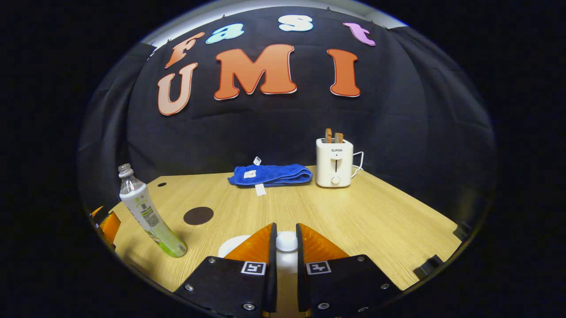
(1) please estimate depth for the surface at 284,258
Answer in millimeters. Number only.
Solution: 94
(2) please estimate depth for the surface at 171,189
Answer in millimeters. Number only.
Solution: 483
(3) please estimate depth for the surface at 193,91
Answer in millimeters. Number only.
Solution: 513
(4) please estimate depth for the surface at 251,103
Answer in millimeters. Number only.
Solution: 612
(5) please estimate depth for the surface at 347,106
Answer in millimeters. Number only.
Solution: 644
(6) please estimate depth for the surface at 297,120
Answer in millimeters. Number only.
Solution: 671
